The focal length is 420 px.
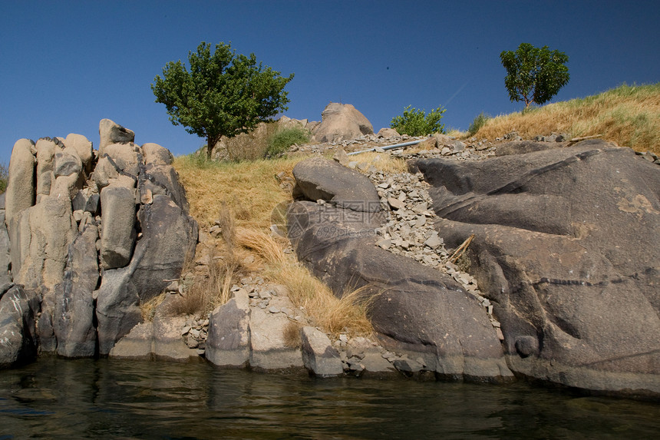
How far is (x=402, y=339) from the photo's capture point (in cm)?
593

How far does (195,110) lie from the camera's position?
39.7 ft

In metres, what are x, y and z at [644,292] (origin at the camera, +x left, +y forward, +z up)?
(-4.00, 5.33, -0.92)

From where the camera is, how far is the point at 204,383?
513cm

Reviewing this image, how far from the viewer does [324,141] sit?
22047mm

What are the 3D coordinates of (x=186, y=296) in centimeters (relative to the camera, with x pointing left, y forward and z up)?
(233, 682, -124)

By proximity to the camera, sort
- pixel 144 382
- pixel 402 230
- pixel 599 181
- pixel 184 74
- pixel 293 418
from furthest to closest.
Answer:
pixel 184 74
pixel 402 230
pixel 599 181
pixel 144 382
pixel 293 418

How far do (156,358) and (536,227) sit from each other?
6.11 metres

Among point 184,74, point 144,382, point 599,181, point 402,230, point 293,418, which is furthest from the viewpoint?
point 184,74

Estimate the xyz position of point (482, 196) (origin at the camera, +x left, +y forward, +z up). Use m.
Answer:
(-2.77, 7.61, 0.43)

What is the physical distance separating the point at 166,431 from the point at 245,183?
6914mm

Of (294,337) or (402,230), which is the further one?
(402,230)

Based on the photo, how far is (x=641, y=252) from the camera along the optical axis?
18.3 feet

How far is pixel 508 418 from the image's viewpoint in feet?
13.6

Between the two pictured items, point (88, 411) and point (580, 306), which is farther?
point (580, 306)

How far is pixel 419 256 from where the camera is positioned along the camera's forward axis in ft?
23.0

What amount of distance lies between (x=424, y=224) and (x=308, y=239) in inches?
86.1

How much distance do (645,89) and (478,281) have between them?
382 inches

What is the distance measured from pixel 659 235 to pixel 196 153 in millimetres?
10171

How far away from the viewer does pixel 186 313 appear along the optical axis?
6695mm

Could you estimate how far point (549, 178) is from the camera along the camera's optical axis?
22.5ft

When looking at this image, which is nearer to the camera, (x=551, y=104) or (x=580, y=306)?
(x=580, y=306)

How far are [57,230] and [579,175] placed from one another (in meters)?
8.49
